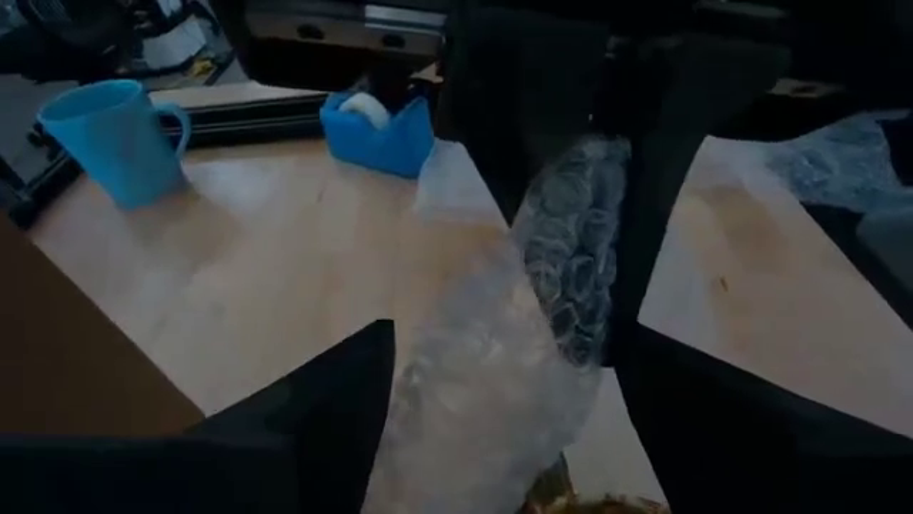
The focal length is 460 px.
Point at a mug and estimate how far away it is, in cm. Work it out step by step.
Position in the image: (100, 119)
Edge pixels: (86, 172), (155, 106)
Span in pixels = sqrt((155 - 86)**2 + (172 - 106)**2) = 95 px
Real span ~ 8.9 cm
Distance = focal length * real span / span in pixels = 460 * 8.9 / 95 = 43.1 cm
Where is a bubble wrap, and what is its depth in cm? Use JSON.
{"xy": [500, 380], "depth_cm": 10.2}
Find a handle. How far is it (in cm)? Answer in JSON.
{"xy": [173, 109], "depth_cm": 45.0}
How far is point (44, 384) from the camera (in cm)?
16.1
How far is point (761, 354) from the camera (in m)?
0.282
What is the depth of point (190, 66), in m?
2.639
